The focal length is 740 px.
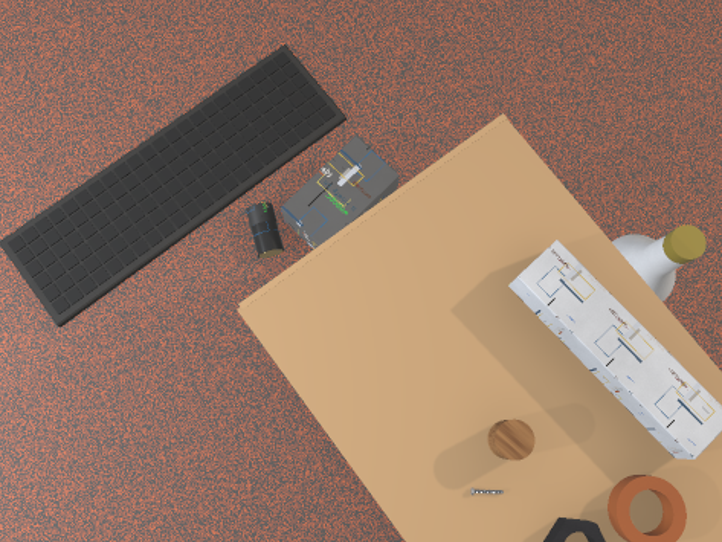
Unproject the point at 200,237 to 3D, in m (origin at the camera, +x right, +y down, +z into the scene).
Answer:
(-0.199, -0.042, 0.923)

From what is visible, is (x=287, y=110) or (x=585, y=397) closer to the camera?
(x=585, y=397)

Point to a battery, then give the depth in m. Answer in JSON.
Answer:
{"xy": [264, 229], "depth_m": 0.892}

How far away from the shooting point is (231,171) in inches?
36.51

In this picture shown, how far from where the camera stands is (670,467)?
0.556m

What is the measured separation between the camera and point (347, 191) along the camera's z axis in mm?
873

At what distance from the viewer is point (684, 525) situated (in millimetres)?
529

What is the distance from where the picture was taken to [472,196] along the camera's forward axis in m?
0.600

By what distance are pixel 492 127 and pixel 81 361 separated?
56.8 cm

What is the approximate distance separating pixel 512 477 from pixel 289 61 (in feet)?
2.040

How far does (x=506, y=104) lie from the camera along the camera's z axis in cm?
96.6

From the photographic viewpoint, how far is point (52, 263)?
89.9 centimetres

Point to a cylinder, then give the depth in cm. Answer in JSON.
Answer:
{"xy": [510, 440], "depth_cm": 52.9}

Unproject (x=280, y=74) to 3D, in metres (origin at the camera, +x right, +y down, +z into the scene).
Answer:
(-0.104, -0.254, 0.953)

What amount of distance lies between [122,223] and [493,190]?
0.503m

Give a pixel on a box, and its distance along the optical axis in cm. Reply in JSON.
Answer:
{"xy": [339, 193], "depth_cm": 87.3}

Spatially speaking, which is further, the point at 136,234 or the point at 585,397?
the point at 136,234

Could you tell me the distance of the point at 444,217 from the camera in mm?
596

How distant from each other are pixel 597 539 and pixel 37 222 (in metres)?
0.723
